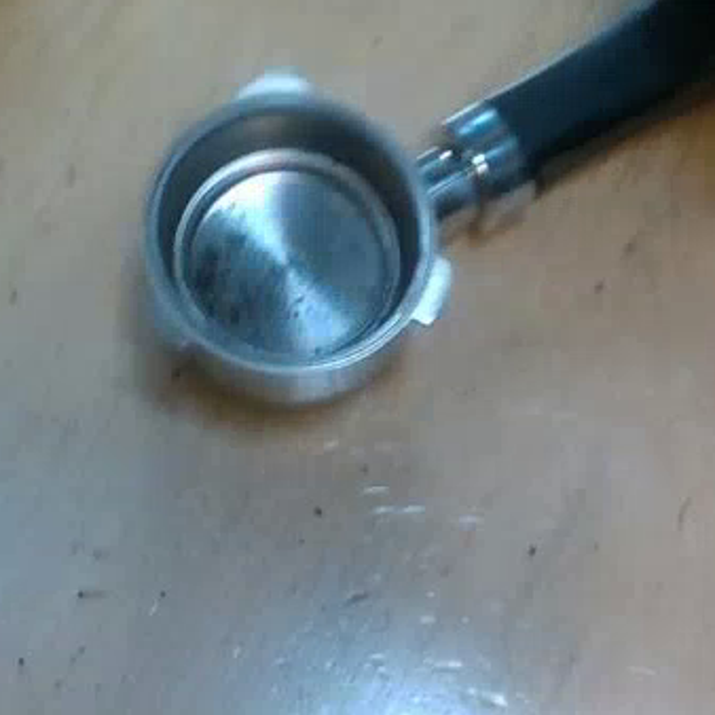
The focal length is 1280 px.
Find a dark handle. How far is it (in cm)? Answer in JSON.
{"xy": [692, 39], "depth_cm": 29.9}
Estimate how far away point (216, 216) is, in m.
0.29
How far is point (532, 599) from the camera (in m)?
0.28
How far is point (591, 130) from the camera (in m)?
0.30
